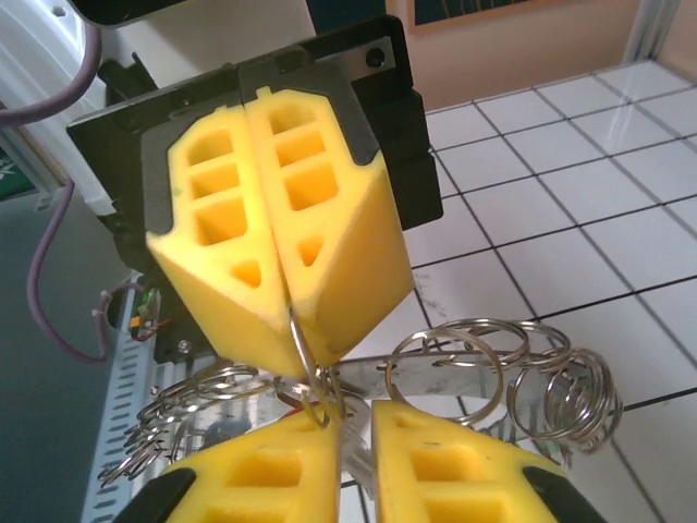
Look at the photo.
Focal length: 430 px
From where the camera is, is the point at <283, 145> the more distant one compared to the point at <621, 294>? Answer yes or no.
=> No
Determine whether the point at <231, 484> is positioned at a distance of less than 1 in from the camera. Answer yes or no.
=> No
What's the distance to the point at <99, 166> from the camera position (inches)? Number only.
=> 4.8
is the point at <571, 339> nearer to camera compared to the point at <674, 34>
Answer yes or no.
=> Yes
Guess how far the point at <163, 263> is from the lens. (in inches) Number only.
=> 3.3
